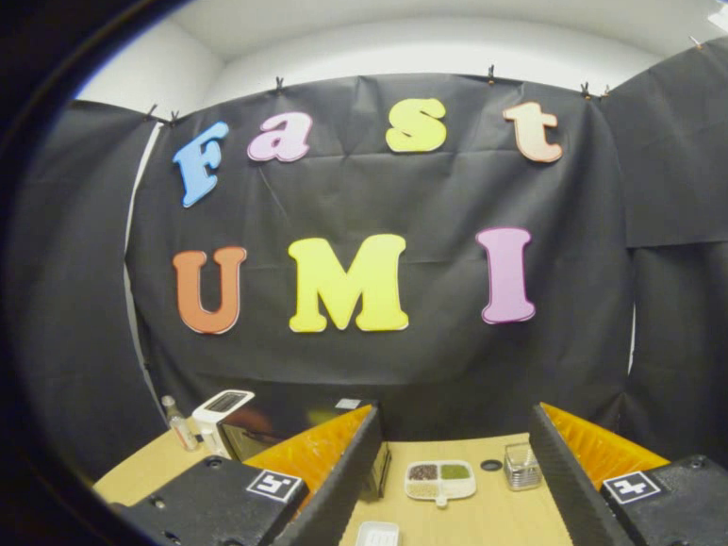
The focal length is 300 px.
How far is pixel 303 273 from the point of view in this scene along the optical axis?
0.916 metres

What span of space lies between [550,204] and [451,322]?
50.8 centimetres

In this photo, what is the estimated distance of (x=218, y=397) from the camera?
2.553 ft

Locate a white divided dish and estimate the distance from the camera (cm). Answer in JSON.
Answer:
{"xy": [440, 480], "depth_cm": 51.1}

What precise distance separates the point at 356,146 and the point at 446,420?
100.8 cm

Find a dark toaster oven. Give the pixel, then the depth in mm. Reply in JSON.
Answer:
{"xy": [259, 433], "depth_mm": 519}

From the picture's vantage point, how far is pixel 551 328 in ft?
2.480

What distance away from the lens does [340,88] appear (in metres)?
0.914

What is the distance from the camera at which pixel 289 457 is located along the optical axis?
95 millimetres

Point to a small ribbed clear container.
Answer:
(520, 466)

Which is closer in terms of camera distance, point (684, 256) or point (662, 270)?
point (684, 256)

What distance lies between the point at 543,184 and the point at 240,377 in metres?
1.200

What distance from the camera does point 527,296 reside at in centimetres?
77.2

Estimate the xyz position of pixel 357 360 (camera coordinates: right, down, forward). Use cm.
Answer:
(-2.8, 28.6, 85.0)

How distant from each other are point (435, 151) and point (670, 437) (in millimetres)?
1265

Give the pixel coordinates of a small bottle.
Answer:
[179, 424]

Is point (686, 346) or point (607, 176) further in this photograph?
point (607, 176)

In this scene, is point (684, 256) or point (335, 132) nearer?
point (684, 256)

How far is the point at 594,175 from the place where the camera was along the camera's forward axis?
29.06 inches

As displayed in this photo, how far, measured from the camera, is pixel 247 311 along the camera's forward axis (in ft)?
3.025

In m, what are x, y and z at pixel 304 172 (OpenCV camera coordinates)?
(-0.216, -0.370, 0.932)
